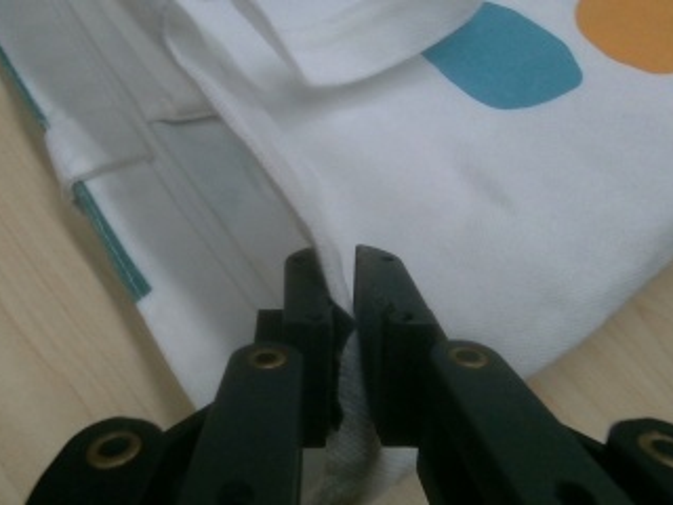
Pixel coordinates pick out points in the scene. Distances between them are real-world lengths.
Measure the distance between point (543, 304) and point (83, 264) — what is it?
0.479ft

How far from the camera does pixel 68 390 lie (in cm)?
11.8

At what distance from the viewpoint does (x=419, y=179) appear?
0.569ft

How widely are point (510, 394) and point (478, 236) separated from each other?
10.9 cm

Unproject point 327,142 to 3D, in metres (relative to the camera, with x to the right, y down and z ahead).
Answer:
(-0.004, -0.042, 0.173)

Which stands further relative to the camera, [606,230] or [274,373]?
[606,230]

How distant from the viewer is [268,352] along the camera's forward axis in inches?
2.74

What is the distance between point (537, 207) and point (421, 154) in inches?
1.82

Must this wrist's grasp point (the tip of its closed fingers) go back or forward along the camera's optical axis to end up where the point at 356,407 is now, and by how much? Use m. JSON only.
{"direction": "back", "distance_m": 0.028}

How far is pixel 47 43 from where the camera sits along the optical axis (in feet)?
0.53

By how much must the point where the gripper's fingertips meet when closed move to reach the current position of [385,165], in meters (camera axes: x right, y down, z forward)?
(0.019, -0.039, 0.061)

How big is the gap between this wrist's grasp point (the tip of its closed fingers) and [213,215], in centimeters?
5.3

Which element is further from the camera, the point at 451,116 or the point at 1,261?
the point at 451,116

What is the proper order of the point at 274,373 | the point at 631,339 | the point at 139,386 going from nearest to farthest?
the point at 274,373 → the point at 139,386 → the point at 631,339

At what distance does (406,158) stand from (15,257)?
0.449 ft

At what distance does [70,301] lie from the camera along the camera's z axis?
0.13m

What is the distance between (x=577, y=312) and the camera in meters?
0.16

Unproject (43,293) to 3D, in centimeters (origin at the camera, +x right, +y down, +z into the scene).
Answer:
(-8.7, 1.2, 12.7)

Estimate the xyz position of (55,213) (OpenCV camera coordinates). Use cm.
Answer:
(-8.7, -1.2, 13.4)

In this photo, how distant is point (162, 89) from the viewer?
6.36 inches

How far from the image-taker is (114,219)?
13.2 centimetres

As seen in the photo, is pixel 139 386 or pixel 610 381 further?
pixel 610 381

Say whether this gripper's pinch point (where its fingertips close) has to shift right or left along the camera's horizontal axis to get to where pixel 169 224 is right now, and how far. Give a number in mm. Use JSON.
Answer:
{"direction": "left", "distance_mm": 51}

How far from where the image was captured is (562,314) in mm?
154

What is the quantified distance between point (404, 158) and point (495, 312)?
0.215 ft

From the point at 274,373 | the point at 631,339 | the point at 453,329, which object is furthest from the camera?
the point at 631,339

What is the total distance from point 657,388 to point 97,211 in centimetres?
20.4
